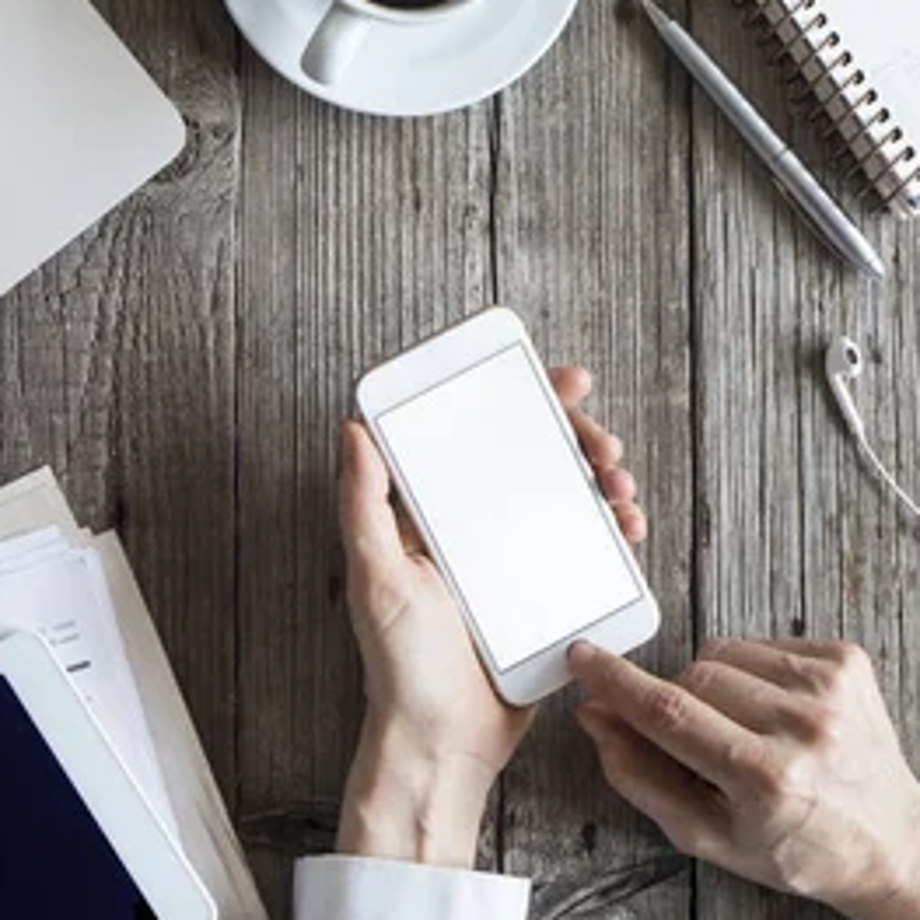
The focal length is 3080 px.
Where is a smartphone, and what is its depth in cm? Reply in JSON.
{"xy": [505, 501], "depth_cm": 109.0}
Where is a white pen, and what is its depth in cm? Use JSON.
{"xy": [767, 145], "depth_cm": 112.1}
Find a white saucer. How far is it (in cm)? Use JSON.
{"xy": [425, 47], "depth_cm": 108.8}
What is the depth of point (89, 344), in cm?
112.4
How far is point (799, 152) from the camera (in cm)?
113.6
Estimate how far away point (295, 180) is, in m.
1.129
